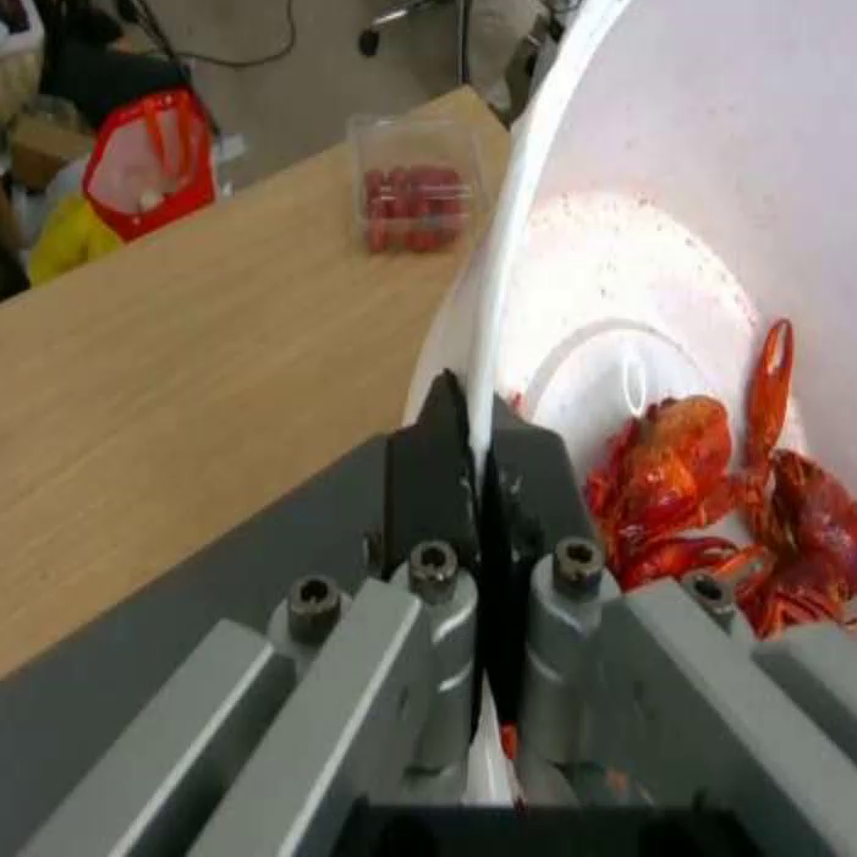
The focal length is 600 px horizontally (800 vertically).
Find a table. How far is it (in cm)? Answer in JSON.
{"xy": [130, 345], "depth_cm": 51.8}
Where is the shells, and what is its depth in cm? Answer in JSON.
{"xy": [735, 507], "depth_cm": 22.2}
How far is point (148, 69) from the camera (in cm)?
167.0
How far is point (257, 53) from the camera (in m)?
1.999
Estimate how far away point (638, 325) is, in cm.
22.8
